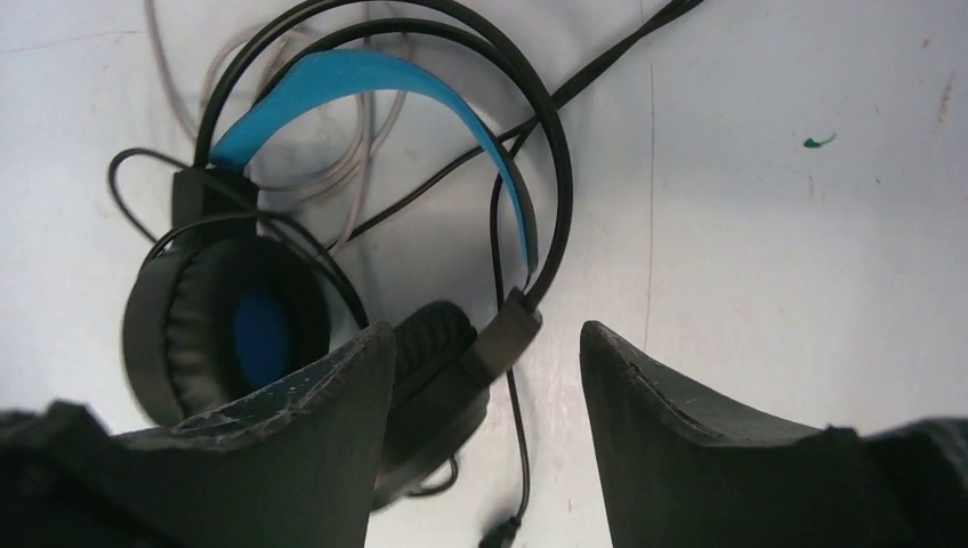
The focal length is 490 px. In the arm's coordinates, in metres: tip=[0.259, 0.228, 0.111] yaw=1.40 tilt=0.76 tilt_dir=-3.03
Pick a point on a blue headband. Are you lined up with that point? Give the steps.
Blue headband: at (340, 73)
Where the gripper would land if it went straight down: (521, 298)
Offset right in the image ≈ -0.076 m
Offset up in the image ≈ 0.092 m
Image right, in the arm's axes = (cos(yaw), sin(yaw)) = (cos(1.40), sin(1.40)) = (0.170, 0.985)
Image up, in the arm's axes = (-sin(yaw), cos(yaw)) = (-0.985, 0.170)
Move = offset right × image right + offset up × image up = -0.076 × (0.170, 0.985) + 0.092 × (-0.985, 0.170) = (-0.104, -0.059) m
New position = tip + move = (0.259, 0.228) + (-0.104, -0.059) = (0.155, 0.169) m
Distance to move = √((-0.104)² + (-0.059)²) = 0.120 m
Lined up (within 0.02 m)? 0.120 ≥ 0.02, so no
